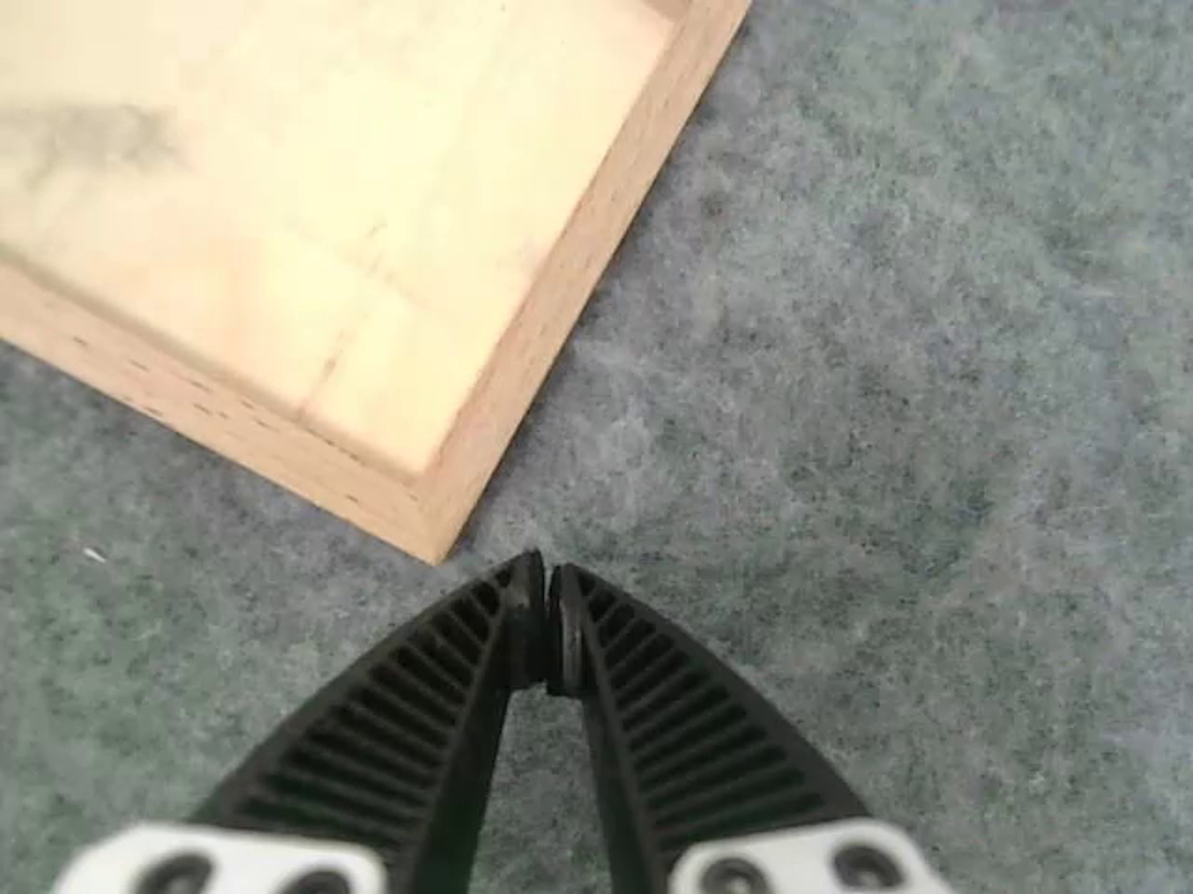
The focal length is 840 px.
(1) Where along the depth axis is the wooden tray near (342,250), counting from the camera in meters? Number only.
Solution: 0.140
